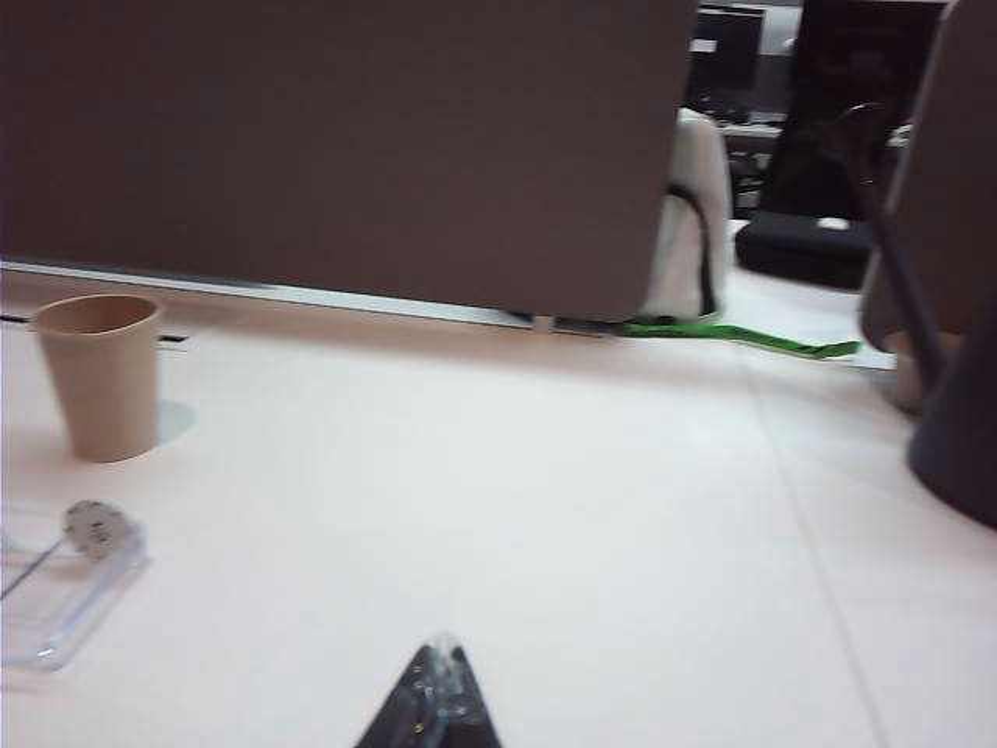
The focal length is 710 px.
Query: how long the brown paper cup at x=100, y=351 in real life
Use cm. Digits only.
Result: 11.1
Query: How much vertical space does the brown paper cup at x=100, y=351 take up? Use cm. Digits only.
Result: 9.1
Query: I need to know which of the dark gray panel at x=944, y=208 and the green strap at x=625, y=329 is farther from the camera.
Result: green strap
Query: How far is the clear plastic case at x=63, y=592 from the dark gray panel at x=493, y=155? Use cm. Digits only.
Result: 48.6
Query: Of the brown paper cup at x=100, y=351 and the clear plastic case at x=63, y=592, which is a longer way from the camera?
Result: brown paper cup
